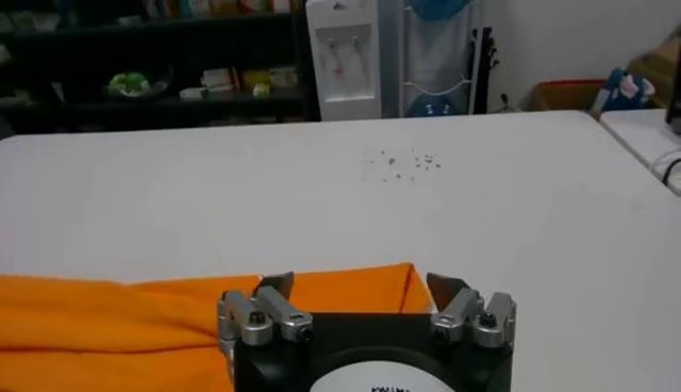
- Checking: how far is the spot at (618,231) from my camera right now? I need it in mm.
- 376 millimeters
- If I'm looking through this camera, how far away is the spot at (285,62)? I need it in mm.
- 1886 millimeters
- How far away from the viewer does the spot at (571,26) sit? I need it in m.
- 1.675 meters
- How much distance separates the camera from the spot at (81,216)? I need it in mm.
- 507 millimeters
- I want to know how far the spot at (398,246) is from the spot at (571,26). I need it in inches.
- 73.5 inches
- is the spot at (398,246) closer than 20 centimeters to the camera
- no
